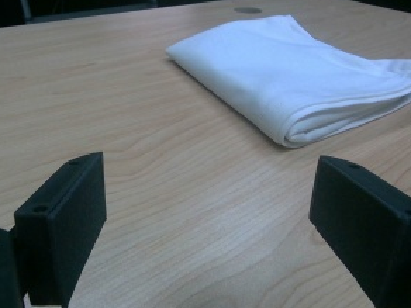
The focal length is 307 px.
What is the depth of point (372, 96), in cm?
22.4
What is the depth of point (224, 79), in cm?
25.5
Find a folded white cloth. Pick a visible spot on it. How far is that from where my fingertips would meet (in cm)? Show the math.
Where the fingertips would meet: at (204, 168), depth ≈ 11.4 cm
Folded white cloth: at (301, 75), depth ≈ 25.2 cm
Ahead = object depth − fingertip depth = 25.2 − 11.4 = 13.8 cm
Right of the fingertips ≈ 9.2 cm
Down from the fingertips ≈ -6.8 cm
Distance = √(ahead² + right² + down²) = √(13.8² + 9.2² + (-6.8)²) = 17.9 cm
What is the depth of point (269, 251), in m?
0.148
